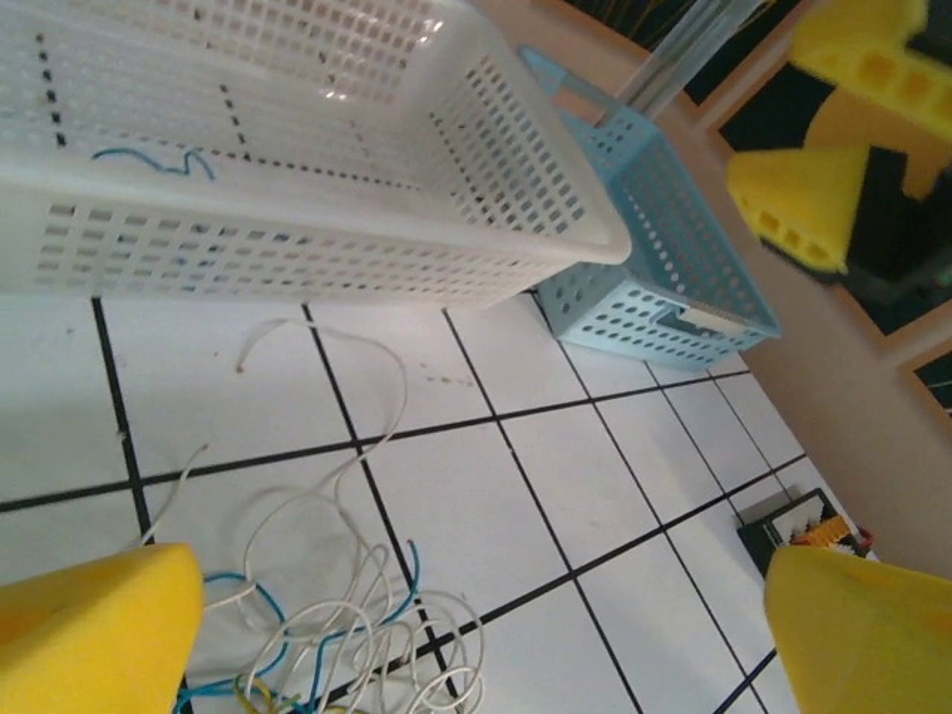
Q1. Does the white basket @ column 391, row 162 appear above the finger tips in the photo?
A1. Yes

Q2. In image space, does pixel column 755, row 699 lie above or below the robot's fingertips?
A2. Below

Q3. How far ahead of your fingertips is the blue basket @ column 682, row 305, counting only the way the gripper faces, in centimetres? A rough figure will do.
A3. Around 32 cm

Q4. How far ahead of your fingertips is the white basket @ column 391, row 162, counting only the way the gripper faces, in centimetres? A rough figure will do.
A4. Around 40 cm

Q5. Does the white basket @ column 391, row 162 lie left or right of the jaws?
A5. Left

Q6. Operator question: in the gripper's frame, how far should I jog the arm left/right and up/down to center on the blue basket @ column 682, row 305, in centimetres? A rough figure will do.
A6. 14 cm right / 8 cm down

